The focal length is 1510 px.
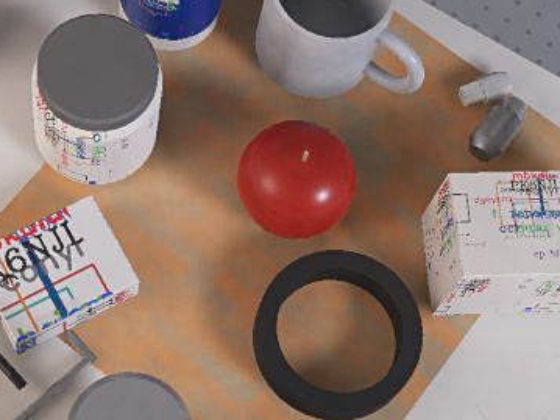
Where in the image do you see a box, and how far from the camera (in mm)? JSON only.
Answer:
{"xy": [543, 241], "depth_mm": 881}

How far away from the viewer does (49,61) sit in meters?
0.86

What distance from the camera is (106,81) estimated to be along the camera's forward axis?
0.86 meters

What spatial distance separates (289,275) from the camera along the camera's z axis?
2.996 feet

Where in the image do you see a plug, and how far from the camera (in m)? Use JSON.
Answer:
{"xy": [485, 89], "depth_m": 0.986}

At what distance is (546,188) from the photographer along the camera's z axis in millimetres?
893

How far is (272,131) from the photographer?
2.979 feet

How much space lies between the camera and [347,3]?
1004 mm

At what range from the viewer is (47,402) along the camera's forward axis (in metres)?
0.89
